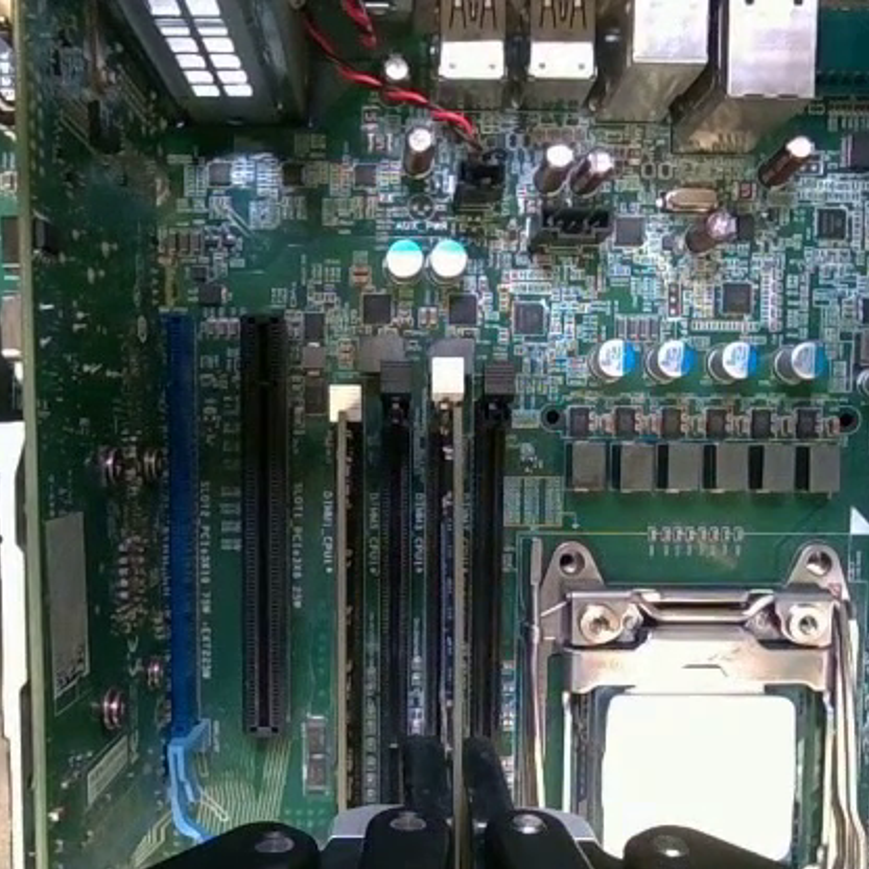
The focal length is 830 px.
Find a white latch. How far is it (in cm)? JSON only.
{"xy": [450, 377], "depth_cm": 16.4}
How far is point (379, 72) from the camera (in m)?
0.17
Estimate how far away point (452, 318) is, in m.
0.18
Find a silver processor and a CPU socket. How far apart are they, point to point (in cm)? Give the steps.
Silver processor: at (694, 761), depth ≈ 18.0 cm
CPU socket: at (698, 709), depth ≈ 17.9 cm
Offset in the image plane ≈ 1.2 cm
Depth offset = 18.0 - 17.9 = 0.1 cm
Distance = √(offset in the image plane² + depth offset²) = √(1.2² + 0.1²) = 1.2 cm
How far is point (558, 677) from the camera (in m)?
0.18
